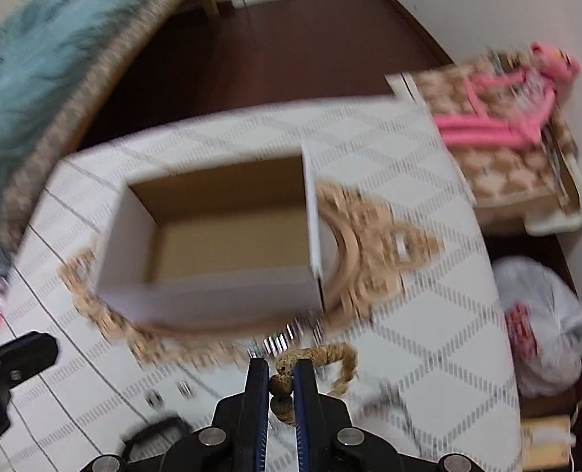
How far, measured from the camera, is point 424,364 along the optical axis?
243 millimetres

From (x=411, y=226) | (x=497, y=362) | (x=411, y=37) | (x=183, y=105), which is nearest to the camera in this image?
(x=497, y=362)

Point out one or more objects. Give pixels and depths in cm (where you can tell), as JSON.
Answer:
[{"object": "pink toy", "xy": [507, 123], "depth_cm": 66.2}, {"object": "bracelet", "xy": [328, 357]}, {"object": "box", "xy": [221, 248], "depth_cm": 32.8}]

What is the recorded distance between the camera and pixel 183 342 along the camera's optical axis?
0.281m

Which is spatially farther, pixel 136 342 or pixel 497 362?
pixel 136 342

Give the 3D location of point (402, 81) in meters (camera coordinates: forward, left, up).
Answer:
(0.813, -0.290, 0.413)

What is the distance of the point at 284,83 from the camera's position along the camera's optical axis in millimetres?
1292

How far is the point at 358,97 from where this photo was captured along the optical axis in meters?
1.183

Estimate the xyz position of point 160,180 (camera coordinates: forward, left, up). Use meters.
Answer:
(0.312, 0.123, 0.056)

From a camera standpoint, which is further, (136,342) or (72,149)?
(72,149)

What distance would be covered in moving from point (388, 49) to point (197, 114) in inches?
35.19

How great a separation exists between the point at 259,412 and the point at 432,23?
163.8 cm

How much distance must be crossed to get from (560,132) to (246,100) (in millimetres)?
1063

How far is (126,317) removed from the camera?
30.4 cm

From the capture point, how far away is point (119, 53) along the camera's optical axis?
2.705ft

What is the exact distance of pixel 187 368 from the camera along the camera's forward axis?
0.880 feet

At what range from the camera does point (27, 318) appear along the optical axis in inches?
12.67

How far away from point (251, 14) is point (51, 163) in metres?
1.802
